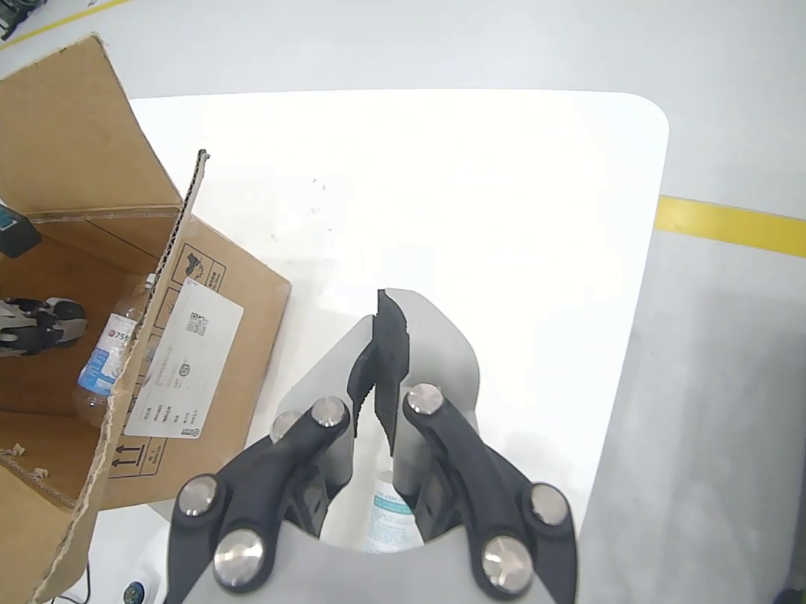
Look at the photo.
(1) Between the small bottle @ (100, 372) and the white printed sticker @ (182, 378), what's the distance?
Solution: 19.1 cm
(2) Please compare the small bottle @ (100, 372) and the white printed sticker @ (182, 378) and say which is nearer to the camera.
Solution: The white printed sticker
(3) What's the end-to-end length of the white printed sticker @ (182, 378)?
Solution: 12.6 cm
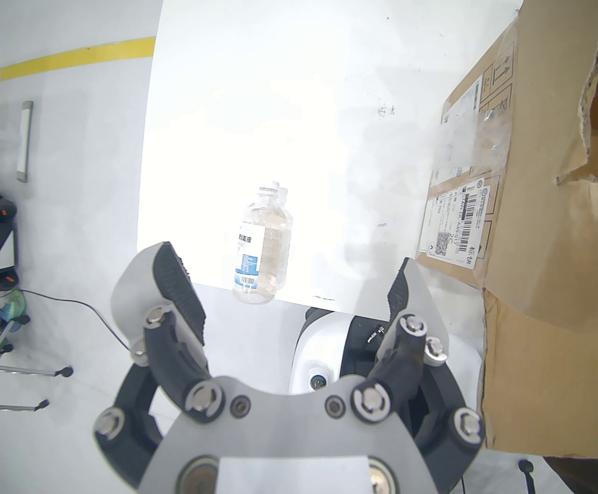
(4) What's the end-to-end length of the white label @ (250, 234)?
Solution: 8.9 cm
